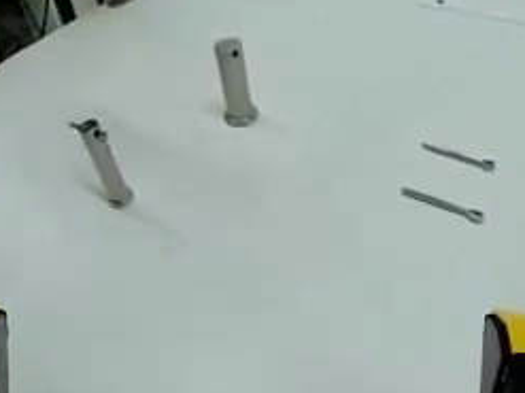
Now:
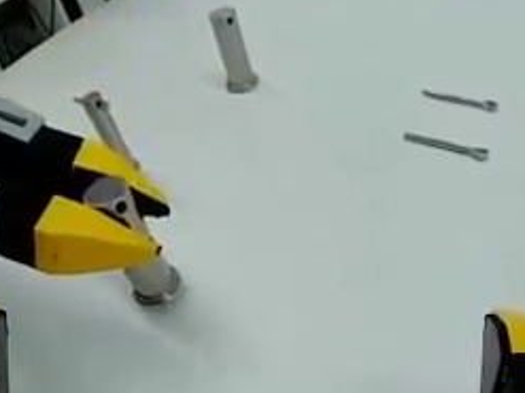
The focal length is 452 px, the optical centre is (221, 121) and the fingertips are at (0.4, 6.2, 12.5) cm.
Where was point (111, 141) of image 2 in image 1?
[108, 174]
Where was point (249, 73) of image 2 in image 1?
[249, 106]
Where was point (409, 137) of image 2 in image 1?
[406, 192]
